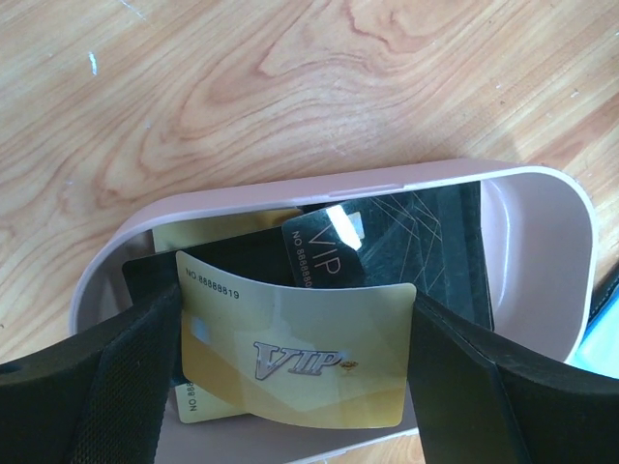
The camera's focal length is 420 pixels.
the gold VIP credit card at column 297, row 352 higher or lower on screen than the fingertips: lower
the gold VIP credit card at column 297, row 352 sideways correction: 1 mm to the right
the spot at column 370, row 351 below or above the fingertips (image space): below
